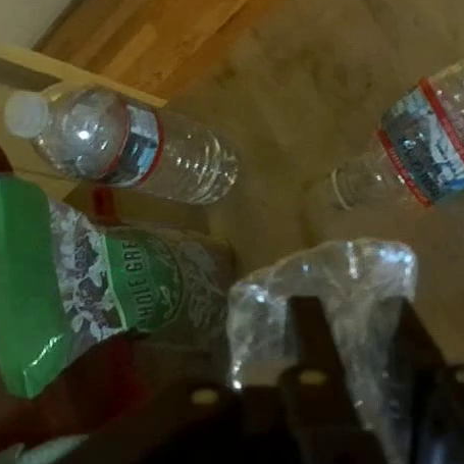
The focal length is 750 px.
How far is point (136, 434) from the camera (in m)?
0.110
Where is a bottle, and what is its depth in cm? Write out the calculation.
Position in the image: (118, 143)
Edge pixels: (110, 184), (131, 98)
Apparent size = √((131 - 110)² + (184 - 98)²) = 89 px
Actual size ≈ 5.9 cm
Depth = focal length × actual size / apparent size = 750 × 5.9 / 89 = 49.7 cm
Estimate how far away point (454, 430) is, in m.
0.114
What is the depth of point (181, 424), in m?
0.112
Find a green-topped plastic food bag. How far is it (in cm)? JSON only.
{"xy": [87, 280], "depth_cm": 46.4}
